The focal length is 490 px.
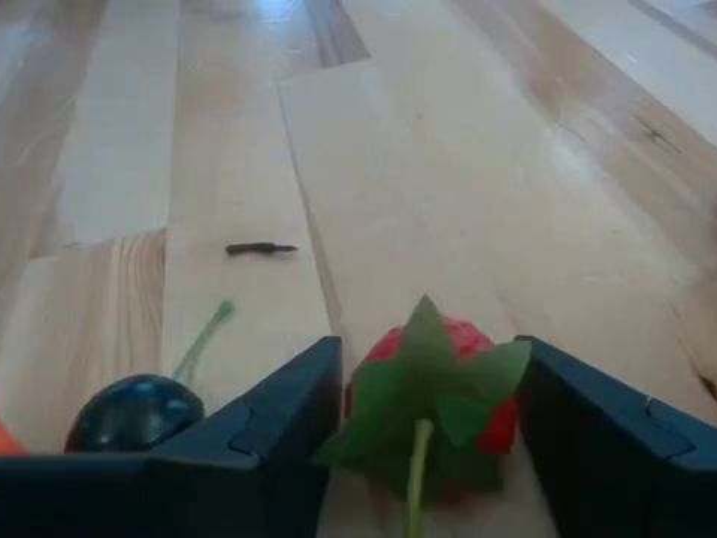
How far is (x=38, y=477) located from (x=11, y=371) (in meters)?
0.12

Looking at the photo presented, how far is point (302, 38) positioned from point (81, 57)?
114 millimetres

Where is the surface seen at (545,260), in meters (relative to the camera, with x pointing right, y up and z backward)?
(0.051, 0.002, -0.127)

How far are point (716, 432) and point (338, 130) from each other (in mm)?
150

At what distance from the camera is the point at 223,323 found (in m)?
0.13

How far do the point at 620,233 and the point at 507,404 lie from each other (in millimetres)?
70

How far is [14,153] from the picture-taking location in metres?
0.20

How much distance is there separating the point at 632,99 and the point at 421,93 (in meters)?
0.08

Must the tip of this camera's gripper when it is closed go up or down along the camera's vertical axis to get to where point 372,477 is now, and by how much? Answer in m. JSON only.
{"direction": "down", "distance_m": 0.022}

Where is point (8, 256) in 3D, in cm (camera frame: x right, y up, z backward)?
(-11.0, 0.4, -15.9)

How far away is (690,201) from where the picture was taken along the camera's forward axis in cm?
13.3

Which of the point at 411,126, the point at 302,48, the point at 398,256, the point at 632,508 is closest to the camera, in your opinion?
the point at 632,508

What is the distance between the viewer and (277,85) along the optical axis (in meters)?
0.21

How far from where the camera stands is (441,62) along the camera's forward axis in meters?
0.20

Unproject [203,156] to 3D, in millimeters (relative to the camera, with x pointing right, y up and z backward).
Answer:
(-56, 41, -181)

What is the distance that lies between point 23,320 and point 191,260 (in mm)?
48

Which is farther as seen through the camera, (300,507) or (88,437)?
(88,437)

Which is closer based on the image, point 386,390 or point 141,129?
point 386,390

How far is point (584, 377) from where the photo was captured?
8.1 centimetres

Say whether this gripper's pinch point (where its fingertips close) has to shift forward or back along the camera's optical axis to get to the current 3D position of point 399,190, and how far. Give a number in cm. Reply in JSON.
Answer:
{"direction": "forward", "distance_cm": 4.6}

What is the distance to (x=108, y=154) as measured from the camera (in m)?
0.19

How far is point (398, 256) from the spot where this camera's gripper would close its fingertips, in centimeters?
3.7

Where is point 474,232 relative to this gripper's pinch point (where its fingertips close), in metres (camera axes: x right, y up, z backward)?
(0.016, 0.031, -0.029)

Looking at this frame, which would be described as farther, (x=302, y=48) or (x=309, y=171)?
(x=302, y=48)

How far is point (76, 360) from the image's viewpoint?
128mm

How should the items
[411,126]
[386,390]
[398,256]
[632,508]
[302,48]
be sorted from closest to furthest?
[632,508] → [386,390] → [398,256] → [411,126] → [302,48]

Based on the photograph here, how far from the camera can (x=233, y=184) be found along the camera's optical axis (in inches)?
6.58
